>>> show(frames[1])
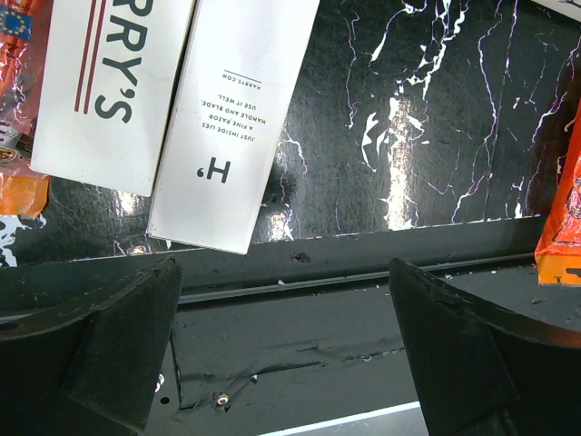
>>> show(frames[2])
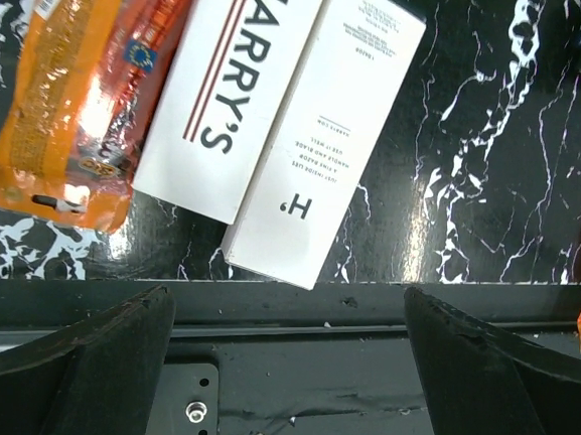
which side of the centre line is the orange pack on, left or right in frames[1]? right
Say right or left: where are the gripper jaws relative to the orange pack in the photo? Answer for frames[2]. right
